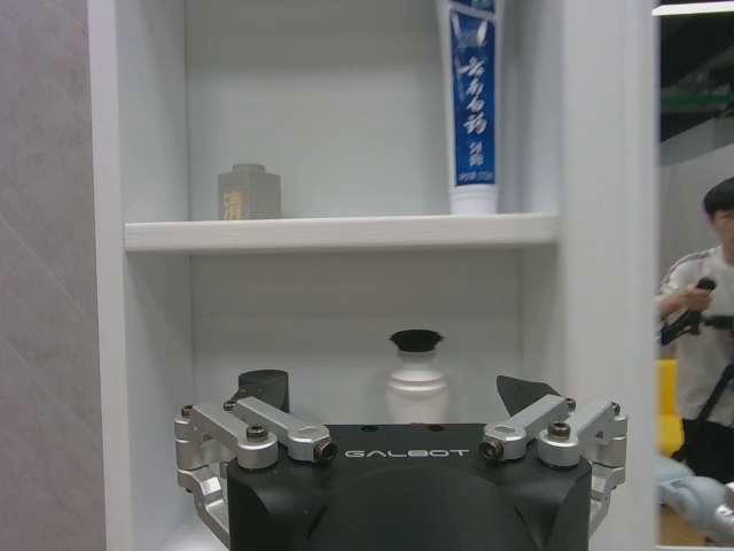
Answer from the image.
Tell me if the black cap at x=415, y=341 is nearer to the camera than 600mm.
Yes
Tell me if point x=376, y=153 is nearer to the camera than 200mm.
No
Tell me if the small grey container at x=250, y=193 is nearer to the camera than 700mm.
Yes
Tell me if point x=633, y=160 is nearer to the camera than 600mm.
Yes
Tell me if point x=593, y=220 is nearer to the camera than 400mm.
Yes
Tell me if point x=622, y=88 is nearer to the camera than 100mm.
No
